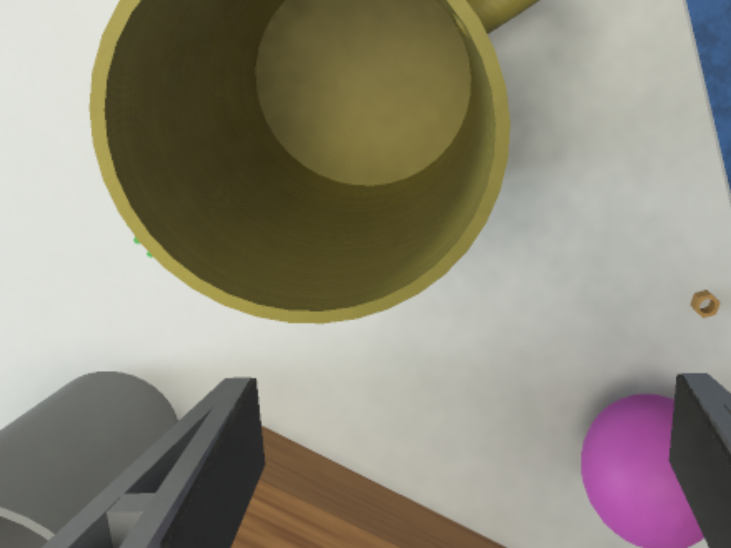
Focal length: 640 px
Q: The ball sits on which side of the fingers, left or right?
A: Right
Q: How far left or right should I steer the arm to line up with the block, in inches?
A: Left 1.7 inches
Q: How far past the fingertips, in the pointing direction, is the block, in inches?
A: 5.0 inches
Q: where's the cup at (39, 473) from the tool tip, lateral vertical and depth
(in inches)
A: Left 5.2 inches; down 3.2 inches; forward 3.4 inches
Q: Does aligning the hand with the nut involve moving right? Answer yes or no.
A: Yes
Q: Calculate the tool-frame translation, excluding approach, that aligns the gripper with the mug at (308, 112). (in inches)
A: Left 2.2 inches; up 0.8 inches
